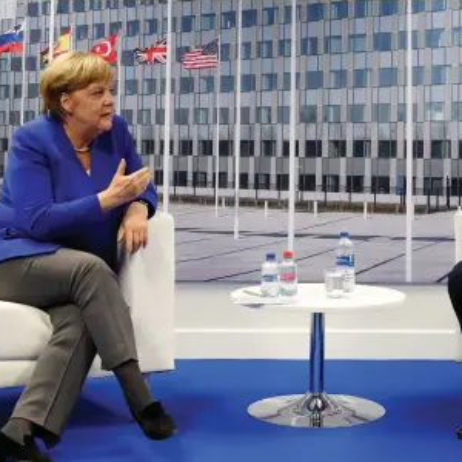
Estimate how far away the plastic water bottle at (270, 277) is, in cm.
272.5
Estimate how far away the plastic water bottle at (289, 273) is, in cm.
272.1
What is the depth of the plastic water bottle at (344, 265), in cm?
286.1
